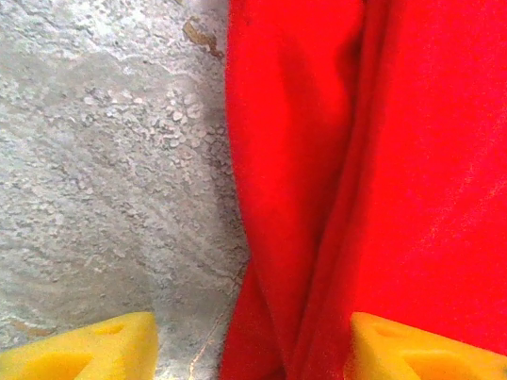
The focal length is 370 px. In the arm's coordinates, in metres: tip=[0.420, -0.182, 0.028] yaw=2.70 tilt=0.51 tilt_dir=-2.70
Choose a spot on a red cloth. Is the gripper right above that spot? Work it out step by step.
Red cloth: at (384, 91)
Going straight down, the gripper lands at: (240, 323)
Gap right in the image ≈ 0.034 m
Gap up in the image ≈ 0.059 m
Image right, in the arm's axes = (cos(yaw), sin(yaw)) = (cos(2.70), sin(2.70)) = (-0.904, 0.427)
Image up, in the arm's axes = (-sin(yaw), cos(yaw)) = (-0.427, -0.904)
Move = gap right × image right + gap up × image up = 0.034 × (-0.904, 0.427) + 0.059 × (-0.427, -0.904) = (-0.056, -0.039) m
Target = tip + move = (0.420, -0.182) + (-0.056, -0.039) = (0.364, -0.221) m
Length of the move = √((-0.056)² + (-0.039)²) = 0.068 m
Lined up (within 0.02 m)? 0.068 ≥ 0.02, so no
